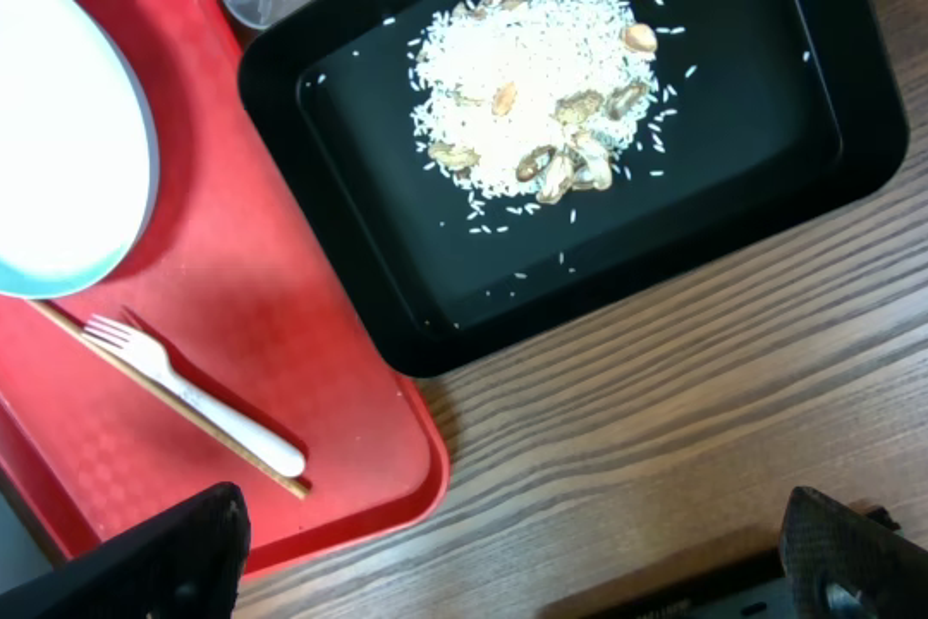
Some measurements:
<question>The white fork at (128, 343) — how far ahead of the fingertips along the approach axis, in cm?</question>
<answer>23.5 cm.</answer>
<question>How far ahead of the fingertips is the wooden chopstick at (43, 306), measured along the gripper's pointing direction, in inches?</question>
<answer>9.6 in.</answer>
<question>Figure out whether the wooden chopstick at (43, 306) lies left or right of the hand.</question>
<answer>Left.</answer>
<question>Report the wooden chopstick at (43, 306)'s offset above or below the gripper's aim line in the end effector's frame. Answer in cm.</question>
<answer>Down: 7.3 cm.</answer>
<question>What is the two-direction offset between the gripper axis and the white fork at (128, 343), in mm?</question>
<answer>Left: 245 mm, down: 94 mm.</answer>
